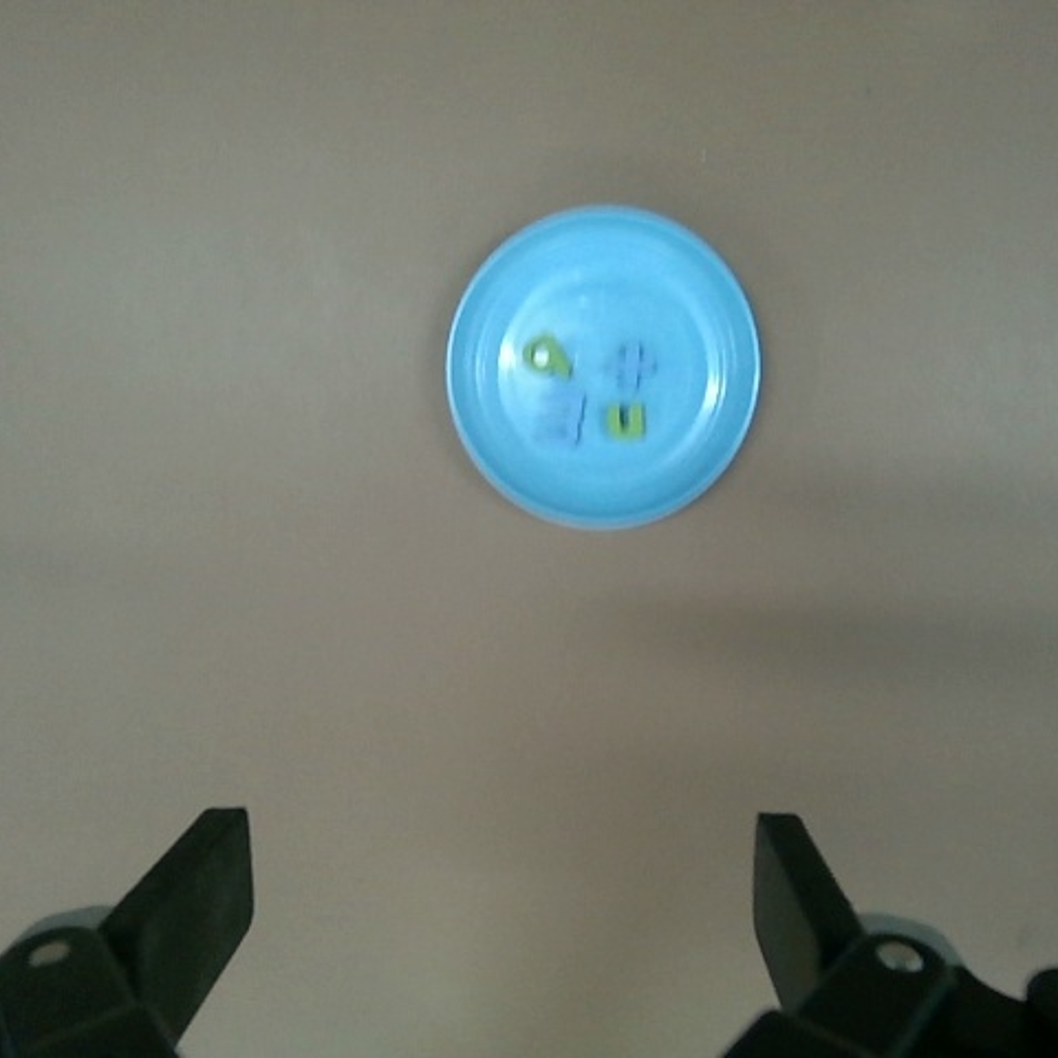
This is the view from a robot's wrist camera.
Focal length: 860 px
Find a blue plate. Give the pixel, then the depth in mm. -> column 605, row 366, 561 millimetres
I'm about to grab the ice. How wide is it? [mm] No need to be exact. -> not found
